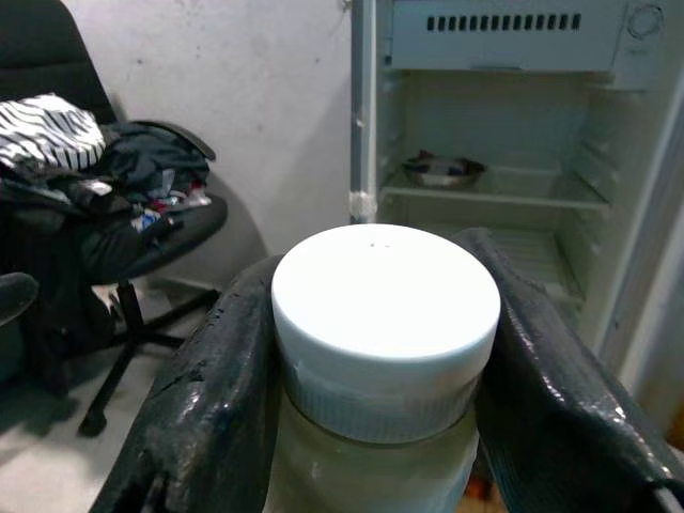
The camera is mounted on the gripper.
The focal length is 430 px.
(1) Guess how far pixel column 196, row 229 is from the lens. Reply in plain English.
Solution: I'd say 105.8 centimeters.
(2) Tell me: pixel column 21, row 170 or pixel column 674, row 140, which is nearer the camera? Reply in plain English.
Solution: Pixel column 674, row 140 is closer.
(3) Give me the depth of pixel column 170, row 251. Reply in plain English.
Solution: Somewhere near 98.8 centimeters.
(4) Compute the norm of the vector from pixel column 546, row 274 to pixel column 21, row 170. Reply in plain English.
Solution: Around 101.6 centimeters, point to point.
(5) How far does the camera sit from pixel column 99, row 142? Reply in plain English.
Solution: Roughly 98.9 centimeters from the viewpoint.
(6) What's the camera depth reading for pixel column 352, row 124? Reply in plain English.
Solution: It's roughly 65.7 centimeters from the lens.
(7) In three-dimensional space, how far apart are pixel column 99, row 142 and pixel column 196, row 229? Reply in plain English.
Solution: approx 28.8 centimeters
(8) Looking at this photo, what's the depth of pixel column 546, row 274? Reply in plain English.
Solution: The depth is 80.4 centimeters.
